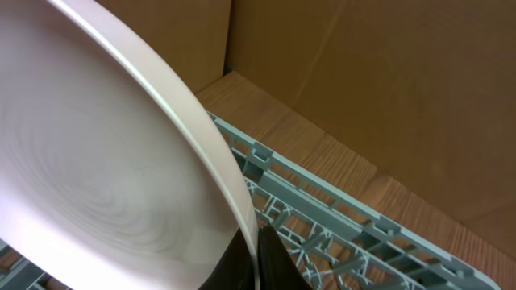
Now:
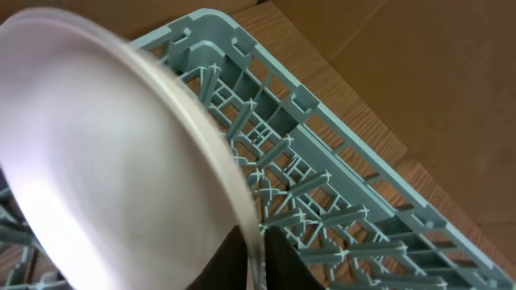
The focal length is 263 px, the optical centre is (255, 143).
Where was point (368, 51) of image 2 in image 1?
[317, 95]
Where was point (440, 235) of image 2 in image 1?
[401, 240]
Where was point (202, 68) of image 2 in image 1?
hidden
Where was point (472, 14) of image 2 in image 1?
[378, 56]
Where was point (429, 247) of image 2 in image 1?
[399, 252]
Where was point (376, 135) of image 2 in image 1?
[346, 161]
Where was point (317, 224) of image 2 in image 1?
[299, 252]
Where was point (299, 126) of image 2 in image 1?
[265, 173]
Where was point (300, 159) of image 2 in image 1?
[275, 198]
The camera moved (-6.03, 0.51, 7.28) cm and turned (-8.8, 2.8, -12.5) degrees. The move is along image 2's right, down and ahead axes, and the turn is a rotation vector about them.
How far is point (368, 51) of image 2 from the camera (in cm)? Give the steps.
In image 1: (317, 95)
Lens distortion: small
Without the rotation = (317, 95) rotated by (8.8, -2.8, 12.5) degrees = (319, 67)
Disparity in x = 319 - 368 = -49 px
Pixels from centre = 319 - 255 = 64 px
Depth = (focal length × move right - pixels from centre × move ahead) / disparity = (263 × (-6.03) - 64 × 7.28) / (-49) = (-1585.89 - 465.92) / (-49) = -2051.81 / (-49) = 41.9 cm
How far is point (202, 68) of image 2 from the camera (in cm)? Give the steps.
In image 1: hidden, so can't triangulate
Depth ≈ 31.4 cm
